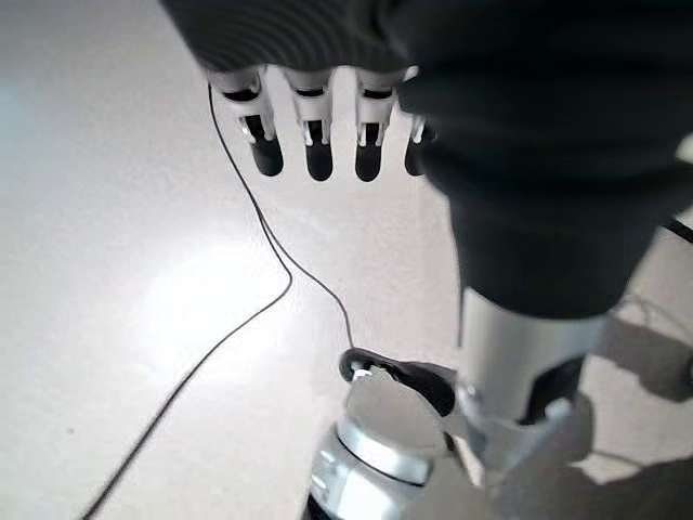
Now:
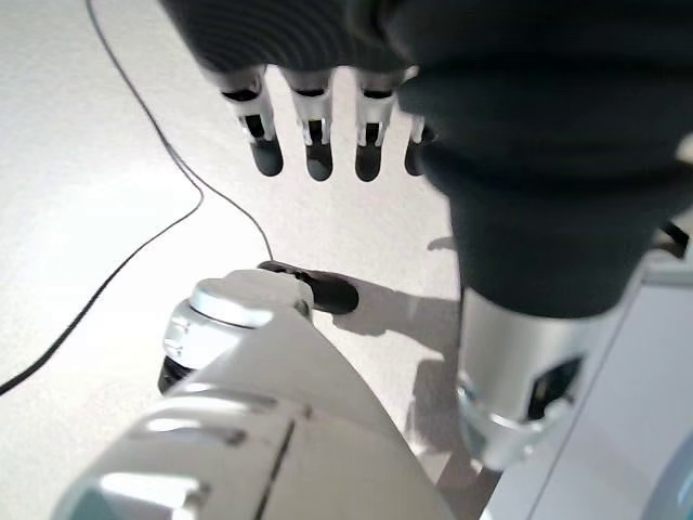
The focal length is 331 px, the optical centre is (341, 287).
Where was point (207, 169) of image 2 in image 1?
[297, 255]
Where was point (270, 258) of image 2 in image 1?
[354, 345]
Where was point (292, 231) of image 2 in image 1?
[378, 317]
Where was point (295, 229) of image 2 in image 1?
[380, 315]
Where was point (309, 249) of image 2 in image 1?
[395, 337]
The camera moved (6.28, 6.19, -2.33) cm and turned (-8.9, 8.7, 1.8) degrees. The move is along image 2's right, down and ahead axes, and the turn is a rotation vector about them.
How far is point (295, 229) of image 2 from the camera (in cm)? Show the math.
In image 1: (380, 315)
Lens distortion: small
With the camera's turn undone = (380, 315) rotated by (8.9, -8.7, -1.8) degrees = (329, 263)
Shift in x = 329 − 295 = 34 px
Pixels from centre = 329 − 341 = -12 px
Depth = (focal length × move right − pixels from centre × move ahead) / shift = (331 × 6.28 − (-12) × (-2.33)) / 34 = (2078.68 − 27.96) / 34 = 2050.72 / 34 = 60.3 cm
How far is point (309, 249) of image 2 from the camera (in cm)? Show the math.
In image 1: (395, 337)
Lens distortion: small
With the camera's turn undone = (395, 337) rotated by (8.9, -8.7, -1.8) degrees = (345, 284)
Shift in x = 345 − 309 = 36 px
Pixels from centre = 345 − 341 = 4 px
Depth = (focal length × move right − pixels from centre × move ahead) / shift = (331 × 6.28 − 4 × (-2.33)) / 36 = (2078.68 − (-9.32)) / 36 = 2088 / 36 = 58.0 cm
